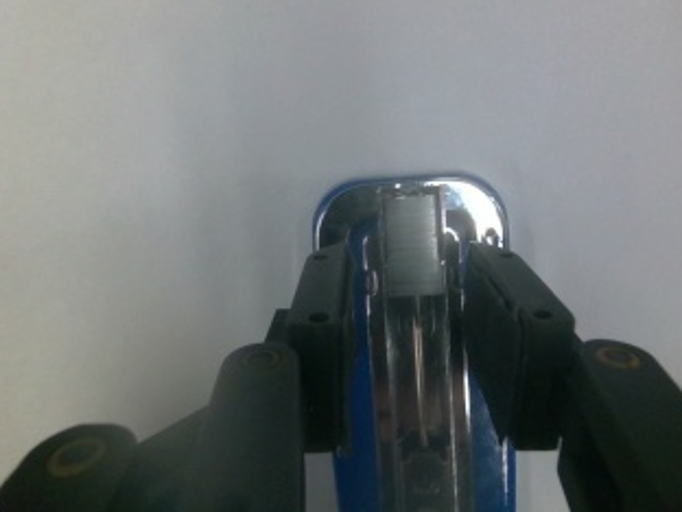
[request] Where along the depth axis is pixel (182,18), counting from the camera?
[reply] Around 15.7 centimeters.
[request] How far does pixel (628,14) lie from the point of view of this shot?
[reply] Somewhere near 13.8 centimeters.
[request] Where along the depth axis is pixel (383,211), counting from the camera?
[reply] It's roughly 9.9 centimeters from the lens.
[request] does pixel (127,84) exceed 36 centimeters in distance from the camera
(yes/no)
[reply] no
